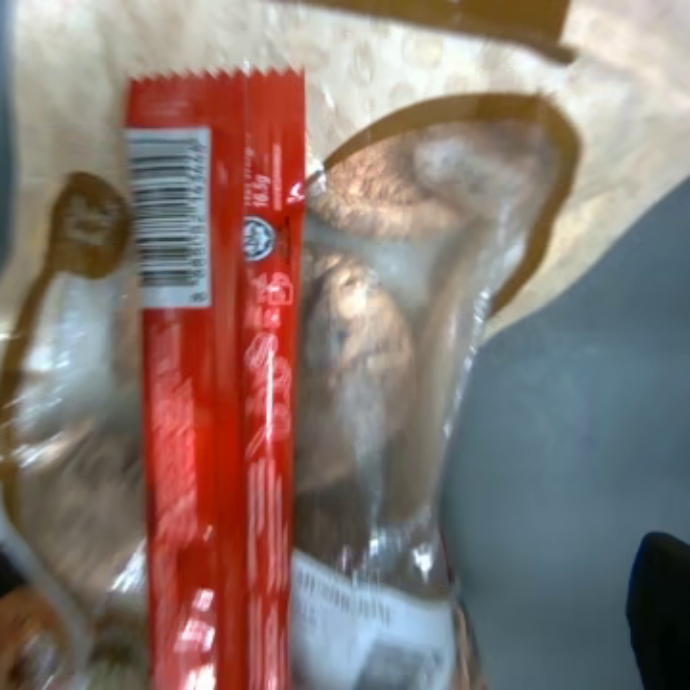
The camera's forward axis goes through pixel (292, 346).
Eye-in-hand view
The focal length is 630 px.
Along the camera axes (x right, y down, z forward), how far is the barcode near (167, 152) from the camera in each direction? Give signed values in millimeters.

-22, -35, 111

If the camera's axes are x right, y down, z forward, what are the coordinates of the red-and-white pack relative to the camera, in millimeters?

-14, -39, 110

